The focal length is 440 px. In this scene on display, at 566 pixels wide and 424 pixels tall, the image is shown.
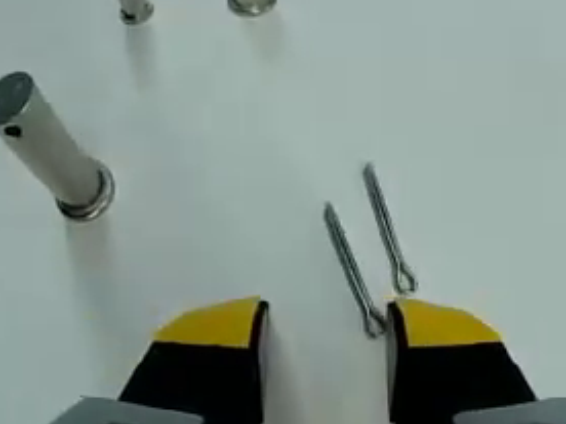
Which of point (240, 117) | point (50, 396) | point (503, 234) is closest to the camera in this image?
point (50, 396)

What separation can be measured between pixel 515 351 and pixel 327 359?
0.222 ft

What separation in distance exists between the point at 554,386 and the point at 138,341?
0.488ft

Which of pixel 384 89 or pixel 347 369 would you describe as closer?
pixel 347 369

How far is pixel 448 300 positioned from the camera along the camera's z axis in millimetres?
146

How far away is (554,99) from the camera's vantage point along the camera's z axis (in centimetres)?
17.7

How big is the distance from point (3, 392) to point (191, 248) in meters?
0.099

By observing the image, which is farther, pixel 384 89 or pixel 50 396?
pixel 384 89

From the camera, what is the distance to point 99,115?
179mm

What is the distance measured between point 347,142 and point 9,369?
0.537 ft

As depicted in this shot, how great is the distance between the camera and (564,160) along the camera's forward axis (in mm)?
164

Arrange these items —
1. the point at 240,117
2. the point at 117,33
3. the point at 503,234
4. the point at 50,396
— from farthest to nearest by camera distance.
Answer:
the point at 117,33 > the point at 240,117 > the point at 503,234 > the point at 50,396

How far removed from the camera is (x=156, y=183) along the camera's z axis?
166 mm

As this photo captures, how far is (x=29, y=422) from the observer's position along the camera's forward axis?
0.422 ft

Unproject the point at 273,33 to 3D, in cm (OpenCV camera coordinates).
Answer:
(-0.5, -8.5, 19.5)

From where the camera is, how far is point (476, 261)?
0.494 feet

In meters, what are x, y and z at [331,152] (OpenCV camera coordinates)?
(0.019, -0.023, 0.170)

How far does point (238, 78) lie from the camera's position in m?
0.185

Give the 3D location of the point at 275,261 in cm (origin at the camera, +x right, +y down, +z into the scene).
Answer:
(-0.3, 1.8, 15.4)

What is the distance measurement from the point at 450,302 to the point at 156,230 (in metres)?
0.109

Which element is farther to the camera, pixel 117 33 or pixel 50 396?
pixel 117 33

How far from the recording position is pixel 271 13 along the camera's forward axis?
20.0cm

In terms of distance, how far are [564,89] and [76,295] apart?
23.7 cm
